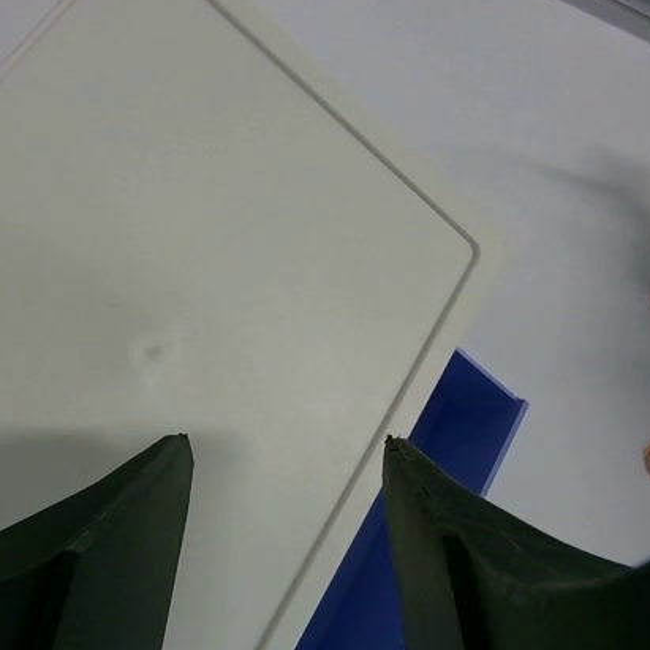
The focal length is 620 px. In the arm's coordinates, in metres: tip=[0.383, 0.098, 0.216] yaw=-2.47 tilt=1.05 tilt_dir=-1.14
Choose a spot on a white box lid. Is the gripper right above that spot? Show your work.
White box lid: pixel (144, 279)
Going straight down, the gripper lands at: (227, 452)
Error right in the image ≈ -0.028 m
Error up in the image ≈ 0.052 m
Image right, in the arm's axes = (cos(yaw), sin(yaw)) = (cos(-2.47), sin(-2.47)) = (-0.783, -0.622)
Image up, in the arm's axes = (-sin(yaw), cos(yaw)) = (0.622, -0.783)
Move = error right × image right + error up × image up = -0.028 × (-0.783, -0.622) + 0.052 × (0.622, -0.783) = (0.054, -0.023) m
Goal = tip + move = (0.383, 0.098) + (0.054, -0.023) = (0.437, 0.075) m
Distance to move = √(0.054² + (-0.023)²) = 0.059 m
Lined up (within 0.02 m)? 0.059 ≥ 0.02, so no
